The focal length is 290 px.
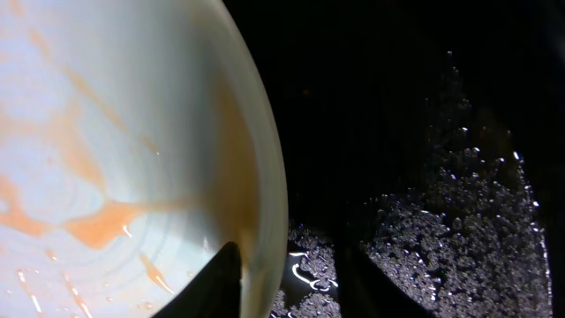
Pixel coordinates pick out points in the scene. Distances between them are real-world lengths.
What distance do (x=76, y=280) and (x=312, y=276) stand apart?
96 millimetres

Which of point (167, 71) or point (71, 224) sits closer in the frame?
point (167, 71)

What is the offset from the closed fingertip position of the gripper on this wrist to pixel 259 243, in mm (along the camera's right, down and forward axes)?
(-7, -5, 4)

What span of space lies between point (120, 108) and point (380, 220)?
0.301ft

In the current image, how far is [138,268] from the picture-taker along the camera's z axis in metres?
0.109

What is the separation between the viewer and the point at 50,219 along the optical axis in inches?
4.26

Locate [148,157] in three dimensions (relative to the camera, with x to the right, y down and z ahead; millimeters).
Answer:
(-44, 0, 96)

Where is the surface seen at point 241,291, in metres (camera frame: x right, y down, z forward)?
(-0.014, 0.049, 0.104)

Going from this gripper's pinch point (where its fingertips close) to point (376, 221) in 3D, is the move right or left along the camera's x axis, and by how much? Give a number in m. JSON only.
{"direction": "right", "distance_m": 0.031}

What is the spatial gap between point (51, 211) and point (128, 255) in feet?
0.109

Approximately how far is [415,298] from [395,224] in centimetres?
2.9

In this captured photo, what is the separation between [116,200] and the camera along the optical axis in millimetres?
102

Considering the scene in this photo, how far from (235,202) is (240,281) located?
2.7cm

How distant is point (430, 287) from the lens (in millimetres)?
96

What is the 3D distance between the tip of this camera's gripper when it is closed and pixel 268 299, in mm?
20

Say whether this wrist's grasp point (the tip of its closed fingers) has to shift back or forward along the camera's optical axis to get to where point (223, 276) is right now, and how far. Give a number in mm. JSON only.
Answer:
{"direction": "back", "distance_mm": 23}

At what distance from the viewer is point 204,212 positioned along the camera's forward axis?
9.9 cm

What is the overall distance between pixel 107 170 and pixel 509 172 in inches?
5.05

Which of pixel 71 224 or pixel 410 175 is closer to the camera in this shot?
pixel 410 175

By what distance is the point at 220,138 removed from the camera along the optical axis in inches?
3.62

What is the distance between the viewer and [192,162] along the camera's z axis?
0.095m

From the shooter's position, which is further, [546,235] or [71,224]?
[71,224]

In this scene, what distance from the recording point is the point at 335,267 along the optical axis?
0.314ft

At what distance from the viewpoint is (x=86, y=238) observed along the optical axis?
109 millimetres

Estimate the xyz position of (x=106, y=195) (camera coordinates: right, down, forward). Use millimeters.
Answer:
(-63, 14, 102)
